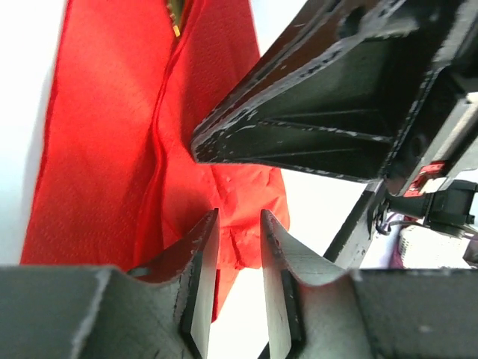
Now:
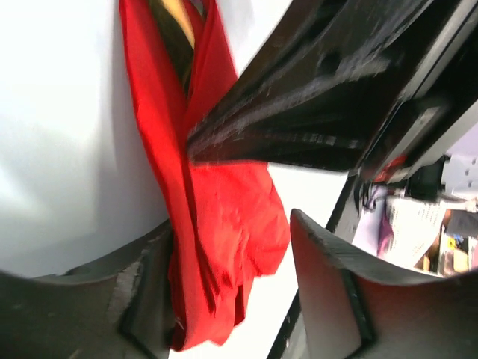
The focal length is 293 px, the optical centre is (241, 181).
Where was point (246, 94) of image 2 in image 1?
moved
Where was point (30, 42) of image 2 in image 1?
out of view
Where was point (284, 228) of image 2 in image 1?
[282, 215]
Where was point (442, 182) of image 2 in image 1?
[471, 213]
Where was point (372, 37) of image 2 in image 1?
out of view
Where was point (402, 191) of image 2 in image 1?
[422, 218]
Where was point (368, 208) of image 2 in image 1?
[381, 232]
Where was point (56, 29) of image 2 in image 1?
out of view
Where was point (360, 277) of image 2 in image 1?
on the gripper
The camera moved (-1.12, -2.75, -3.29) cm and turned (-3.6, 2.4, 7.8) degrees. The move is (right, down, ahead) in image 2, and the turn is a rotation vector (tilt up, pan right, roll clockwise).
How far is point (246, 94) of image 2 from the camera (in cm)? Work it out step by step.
In image 1: it moved, so can't triangulate
Depth by eye ≈ 11.9 cm
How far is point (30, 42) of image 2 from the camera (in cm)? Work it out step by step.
In image 1: out of view, so can't triangulate
Depth by eye ≈ 8.6 cm
